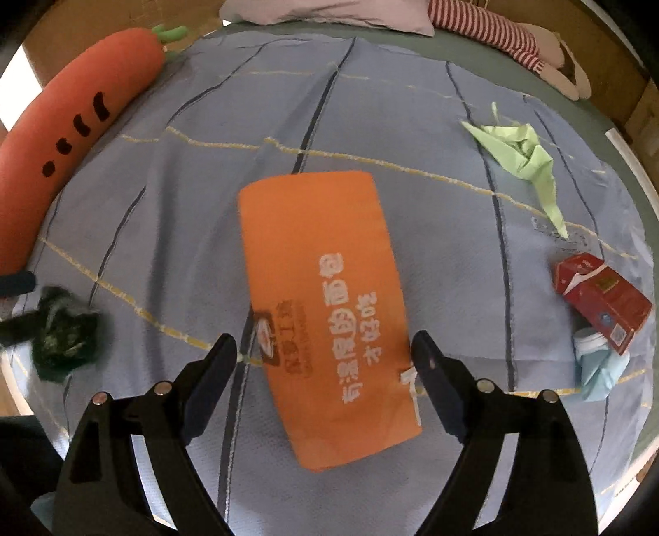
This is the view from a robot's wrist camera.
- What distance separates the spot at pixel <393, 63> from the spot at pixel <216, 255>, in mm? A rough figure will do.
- 349 mm
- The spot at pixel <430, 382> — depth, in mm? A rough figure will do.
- 88 mm
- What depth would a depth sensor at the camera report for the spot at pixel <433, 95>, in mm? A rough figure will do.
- 233 mm
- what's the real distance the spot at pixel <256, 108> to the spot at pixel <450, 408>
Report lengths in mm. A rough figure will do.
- 282 mm
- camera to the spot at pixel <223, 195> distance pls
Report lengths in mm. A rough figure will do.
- 172 mm
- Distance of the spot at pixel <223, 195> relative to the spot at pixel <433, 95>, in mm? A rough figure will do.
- 264 mm
